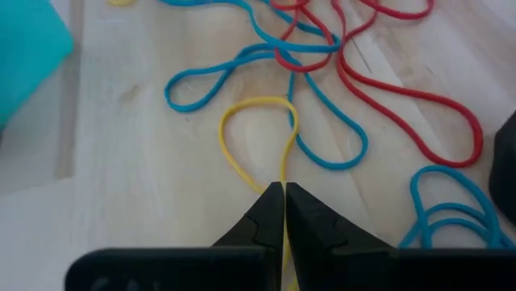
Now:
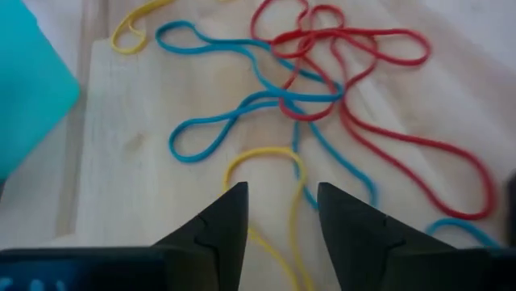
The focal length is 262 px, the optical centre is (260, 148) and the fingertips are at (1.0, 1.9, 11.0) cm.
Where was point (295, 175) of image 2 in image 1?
[289, 123]
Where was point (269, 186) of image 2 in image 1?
[263, 134]
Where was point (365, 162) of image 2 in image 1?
[359, 113]
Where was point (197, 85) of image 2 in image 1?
[193, 36]
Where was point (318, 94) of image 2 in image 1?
[314, 46]
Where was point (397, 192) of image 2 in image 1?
[387, 142]
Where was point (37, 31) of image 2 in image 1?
out of view
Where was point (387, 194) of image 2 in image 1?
[378, 143]
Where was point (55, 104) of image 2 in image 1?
[48, 54]
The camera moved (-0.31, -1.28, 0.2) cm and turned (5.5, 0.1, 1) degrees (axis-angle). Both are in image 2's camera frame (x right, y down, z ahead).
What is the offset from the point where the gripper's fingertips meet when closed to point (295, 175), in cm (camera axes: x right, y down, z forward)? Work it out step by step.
Same point in image 1: (289, 123)
Lens distortion: small
With the camera's turn undone = (289, 123) rotated by (-5.5, -0.1, -1) degrees = (288, 148)
Disparity in y = 148 - 175 = -27 px
Pixels from centre = 148 - 148 = 0 px
Depth = (focal length * move down - pixels from centre * move ahead) / disparity = (262 * (-1.28) - 0 * 0.2) / (-27) = (-335.36 - 0) / (-27) = -335.36 / (-27) = 12.4 cm
Right of the camera = (x - centre x) * depth / focal length = (295 - 260) * 12.4 / 262 = 1.7 cm
Down from the camera = (y - centre y) * depth / focal length = (175 - 148) * 12.4 / 262 = 1.3 cm
From the fingertips = (right, down, depth) - fingertips = (1.7, 1.3, 12.4) - (1.0, 1.9, 11.0) = (0.7, -0.6, 1.4) cm
Between the fingers? no
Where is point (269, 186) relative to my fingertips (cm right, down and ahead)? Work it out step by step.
Same point in image 1: (263, 134)
Lens distortion: small
With the camera's turn undone = (263, 134) rotated by (-5.5, -0.1, -1) degrees = (263, 159)
Disparity in y = 159 - 186 = -27 px
Pixels from centre = 159 - 148 = 11 px
Depth = (focal length * move down - pixels from centre * move ahead) / disparity = (262 * (-1.28) - 11 * 0.2) / (-27) = (-335.36 - 2.2) / (-27) = -337.56 / (-27) = 12.5 cm
Right of the camera = (x - centre x) * depth / focal length = (269 - 260) * 12.5 / 262 = 0.4 cm
Down from the camera = (y - centre y) * depth / focal length = (186 - 148) * 12.5 / 262 = 1.8 cm
From the fingertips = (right, down, depth) - fingertips = (0.4, 1.8, 12.5) - (1.0, 1.9, 11.0) = (-0.6, -0.1, 1.5) cm
Between the fingers? maybe
